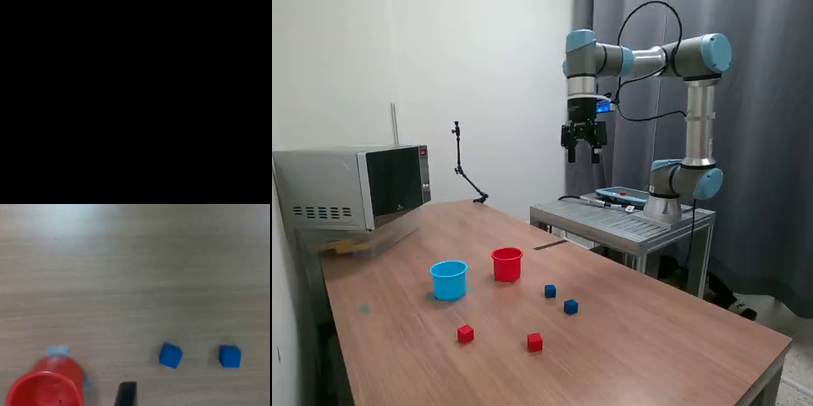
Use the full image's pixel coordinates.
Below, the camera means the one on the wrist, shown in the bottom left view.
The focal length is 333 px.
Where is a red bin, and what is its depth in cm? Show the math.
Location: (44, 390)
Endpoints: (17, 380), (84, 380)
Apparent size = 84 - 17 = 67 px
True size ≈ 9.0 cm
Depth = focal length * true size / apparent size = 333 * 9.0 / 67 = 44.7 cm
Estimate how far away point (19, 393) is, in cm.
43.7
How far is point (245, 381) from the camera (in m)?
0.524
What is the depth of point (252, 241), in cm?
49.4
